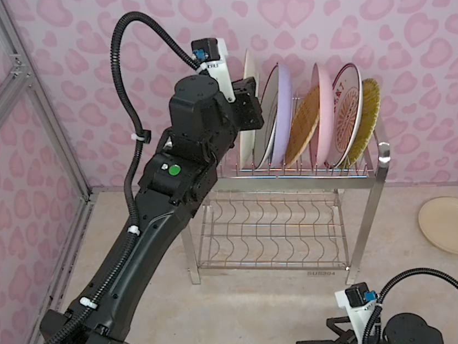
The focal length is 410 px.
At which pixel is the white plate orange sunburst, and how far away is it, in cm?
(346, 92), 82.3 cm
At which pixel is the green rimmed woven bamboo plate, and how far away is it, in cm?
(371, 108), 72.6 cm
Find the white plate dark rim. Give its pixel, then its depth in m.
(268, 156), 0.740 m
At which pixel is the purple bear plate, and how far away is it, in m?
(285, 100), 0.699 m
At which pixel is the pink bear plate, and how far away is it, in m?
(319, 156), 0.744 m
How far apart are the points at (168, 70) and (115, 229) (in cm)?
45.2
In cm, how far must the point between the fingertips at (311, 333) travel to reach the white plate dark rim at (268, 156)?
32.4
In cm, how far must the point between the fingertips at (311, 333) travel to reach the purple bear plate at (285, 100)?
40.9
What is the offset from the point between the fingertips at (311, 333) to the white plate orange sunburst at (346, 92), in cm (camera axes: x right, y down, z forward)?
8.0, -45.7, 8.8
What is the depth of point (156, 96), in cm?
103.4
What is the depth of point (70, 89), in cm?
101.6
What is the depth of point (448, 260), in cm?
106.2
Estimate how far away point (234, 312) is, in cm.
97.7
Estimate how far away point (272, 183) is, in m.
0.754
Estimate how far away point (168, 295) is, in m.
1.005
